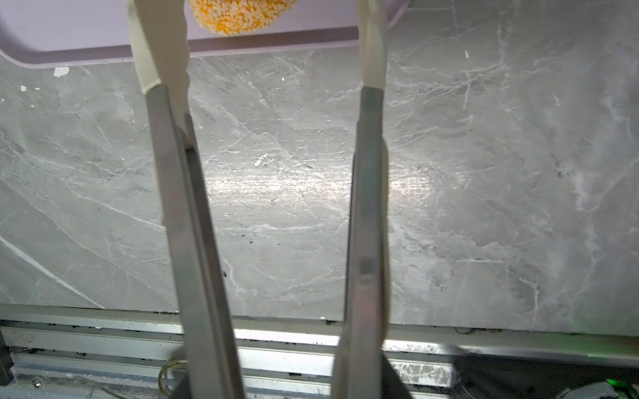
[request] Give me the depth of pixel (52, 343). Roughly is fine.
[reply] 323 mm, roughly.
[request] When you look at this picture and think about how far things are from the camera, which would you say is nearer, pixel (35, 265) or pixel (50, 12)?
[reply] The closer one is pixel (50, 12).
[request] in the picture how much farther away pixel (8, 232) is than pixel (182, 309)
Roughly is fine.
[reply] Around 204 mm deeper.
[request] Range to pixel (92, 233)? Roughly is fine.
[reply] Around 270 mm.
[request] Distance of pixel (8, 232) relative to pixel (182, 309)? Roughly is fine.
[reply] Looks like 313 mm.
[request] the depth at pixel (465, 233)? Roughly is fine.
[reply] It's about 241 mm away.
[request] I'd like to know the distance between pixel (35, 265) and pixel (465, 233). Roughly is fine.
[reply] Around 349 mm, point to point.
